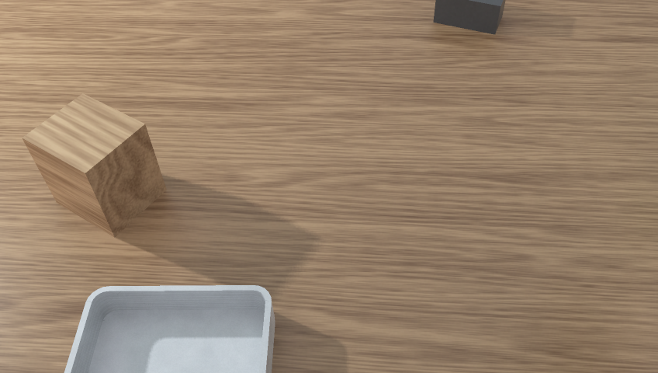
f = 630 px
- Work out how far the block near (97,163) is from the camera's viewpoint. I need it in inches.
- The block near (97,163) sits about 18.1 inches away.
- Work out how far point (174,312) is from the camera's viewpoint. I need it in inches.
- Point (174,312) sits about 18.0 inches away.
- Work out how far point (73,353) is from the camera's viewpoint. I need it in inches.
- Point (73,353) sits about 16.2 inches away.
- Work out how far point (257,322) is from the camera's viewpoint. I need it in inches.
- Point (257,322) sits about 17.8 inches away.
- Work out how far point (157,138) is from the camera's viewpoint. I need it in inches.
- Point (157,138) sits about 23.0 inches away.
- Work out how far point (163,96) is from the camera's viewpoint. I need it in inches.
- Point (163,96) sits about 24.6 inches away.
